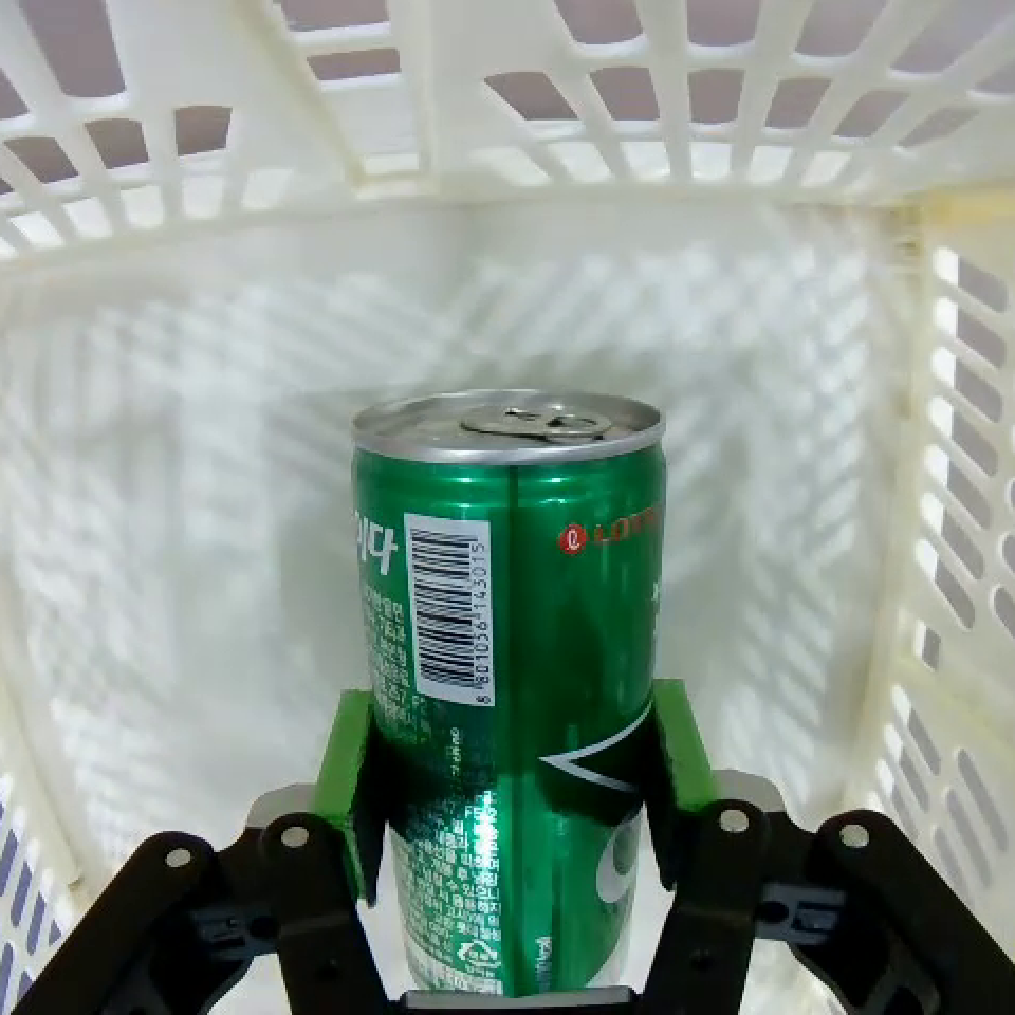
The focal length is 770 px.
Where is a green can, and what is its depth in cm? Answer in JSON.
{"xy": [512, 635], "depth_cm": 11.1}
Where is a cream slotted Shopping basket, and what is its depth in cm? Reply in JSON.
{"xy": [117, 487], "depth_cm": 16.1}
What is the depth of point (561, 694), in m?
0.115
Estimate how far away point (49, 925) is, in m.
0.168
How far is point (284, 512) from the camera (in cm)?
16.7
